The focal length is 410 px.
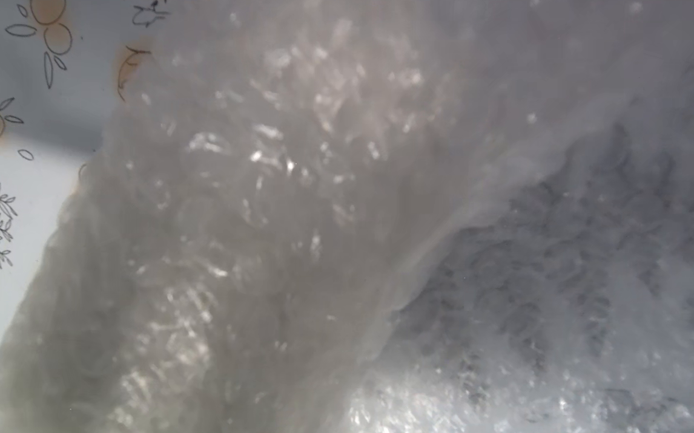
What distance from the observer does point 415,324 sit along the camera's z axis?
0.423 ft

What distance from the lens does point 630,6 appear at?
4.88 inches

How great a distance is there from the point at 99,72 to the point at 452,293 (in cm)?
12.8

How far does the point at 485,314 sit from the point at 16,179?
0.162m

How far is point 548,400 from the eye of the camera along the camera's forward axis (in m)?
0.130

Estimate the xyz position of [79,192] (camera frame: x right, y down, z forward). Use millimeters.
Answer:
(-91, -8, 127)

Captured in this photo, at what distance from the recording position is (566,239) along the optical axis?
0.418 feet

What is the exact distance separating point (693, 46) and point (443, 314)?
0.289 feet

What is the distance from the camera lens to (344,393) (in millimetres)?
131

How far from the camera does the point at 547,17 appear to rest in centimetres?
12.4

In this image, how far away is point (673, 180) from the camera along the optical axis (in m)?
0.126

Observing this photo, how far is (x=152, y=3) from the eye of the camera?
124mm

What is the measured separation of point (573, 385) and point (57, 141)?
179 millimetres

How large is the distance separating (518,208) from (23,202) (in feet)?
0.528

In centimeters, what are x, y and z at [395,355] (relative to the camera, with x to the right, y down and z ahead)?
(1.5, 4.2, 13.0)

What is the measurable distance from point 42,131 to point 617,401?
0.198 m

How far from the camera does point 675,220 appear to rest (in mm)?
127

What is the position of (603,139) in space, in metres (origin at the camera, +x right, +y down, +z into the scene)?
(0.067, -0.018, 0.126)
